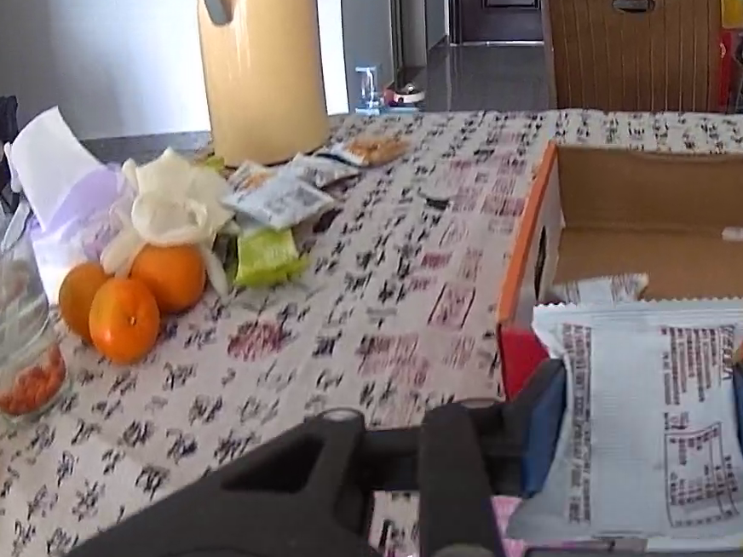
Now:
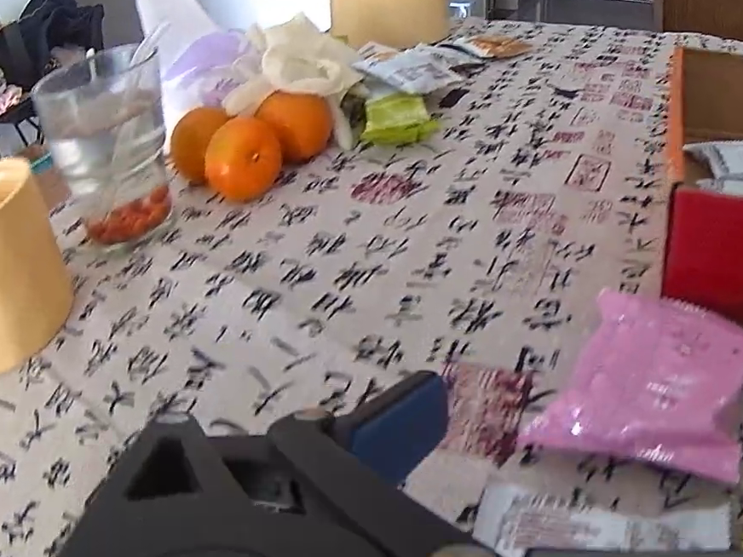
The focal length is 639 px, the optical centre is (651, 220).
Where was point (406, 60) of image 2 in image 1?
[276, 187]
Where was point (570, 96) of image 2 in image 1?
[441, 207]
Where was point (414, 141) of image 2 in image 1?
[286, 280]
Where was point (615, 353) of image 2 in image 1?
hidden
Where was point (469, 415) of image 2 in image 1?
out of view
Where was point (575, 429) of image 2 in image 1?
out of view
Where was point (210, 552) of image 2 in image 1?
on the gripper
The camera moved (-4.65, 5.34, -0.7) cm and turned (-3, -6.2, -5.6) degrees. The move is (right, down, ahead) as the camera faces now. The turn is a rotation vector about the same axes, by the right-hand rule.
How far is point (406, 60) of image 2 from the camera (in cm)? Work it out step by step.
In image 1: (276, 187)
Lens distortion: too large to triangulate
Estimated depth ≈ 47.3 cm
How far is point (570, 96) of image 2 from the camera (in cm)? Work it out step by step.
In image 1: (441, 207)
Lens distortion: too large to triangulate
Estimated depth ≈ 53.3 cm
